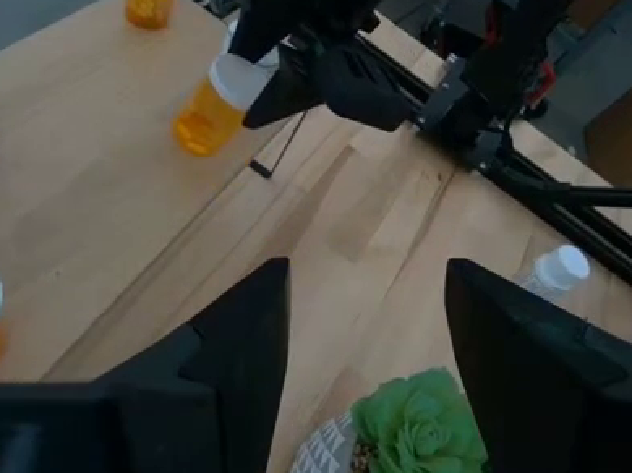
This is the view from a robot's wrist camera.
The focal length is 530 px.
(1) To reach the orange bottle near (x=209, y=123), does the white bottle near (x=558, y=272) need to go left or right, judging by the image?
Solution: left
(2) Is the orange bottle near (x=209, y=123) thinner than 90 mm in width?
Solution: yes
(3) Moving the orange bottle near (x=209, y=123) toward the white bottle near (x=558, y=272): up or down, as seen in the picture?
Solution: down
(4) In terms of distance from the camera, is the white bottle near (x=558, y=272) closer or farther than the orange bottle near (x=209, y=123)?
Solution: farther
